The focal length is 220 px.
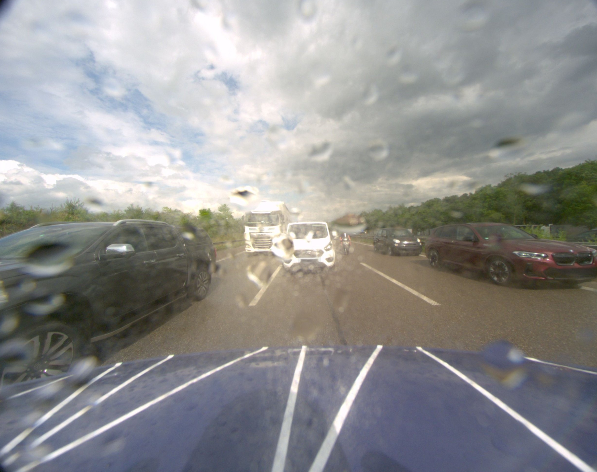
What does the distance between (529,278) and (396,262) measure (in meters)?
6.11

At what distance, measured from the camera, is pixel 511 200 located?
43.4 m

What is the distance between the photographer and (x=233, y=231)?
5423cm

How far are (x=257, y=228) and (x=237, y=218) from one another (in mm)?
48536

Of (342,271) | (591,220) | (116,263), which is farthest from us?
(591,220)

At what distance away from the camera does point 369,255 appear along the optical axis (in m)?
14.5

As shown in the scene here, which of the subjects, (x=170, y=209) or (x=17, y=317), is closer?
(x=17, y=317)

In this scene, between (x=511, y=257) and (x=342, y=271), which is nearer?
(x=511, y=257)

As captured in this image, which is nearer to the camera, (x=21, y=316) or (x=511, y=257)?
(x=21, y=316)

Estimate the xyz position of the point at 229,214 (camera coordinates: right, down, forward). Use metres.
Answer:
(-16.83, -5.27, 54.89)

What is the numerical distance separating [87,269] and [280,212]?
13.3 meters

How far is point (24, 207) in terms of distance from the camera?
1507 cm

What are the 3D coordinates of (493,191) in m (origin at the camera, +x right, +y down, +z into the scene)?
(41.44, -9.34, 45.91)

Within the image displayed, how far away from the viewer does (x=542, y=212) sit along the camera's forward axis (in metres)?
58.6

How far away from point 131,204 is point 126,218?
12.1ft

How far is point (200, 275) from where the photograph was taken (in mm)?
5365

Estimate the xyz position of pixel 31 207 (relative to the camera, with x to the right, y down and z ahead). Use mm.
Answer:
(-18250, -1960, 15794)

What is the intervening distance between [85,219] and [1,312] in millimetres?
23198

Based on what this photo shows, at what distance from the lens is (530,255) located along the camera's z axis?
16.2ft

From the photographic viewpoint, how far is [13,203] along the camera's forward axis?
576 inches

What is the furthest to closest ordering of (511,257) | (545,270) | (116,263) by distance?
(511,257) > (545,270) > (116,263)

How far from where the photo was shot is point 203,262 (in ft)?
17.7

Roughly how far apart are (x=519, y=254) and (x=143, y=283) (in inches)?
303
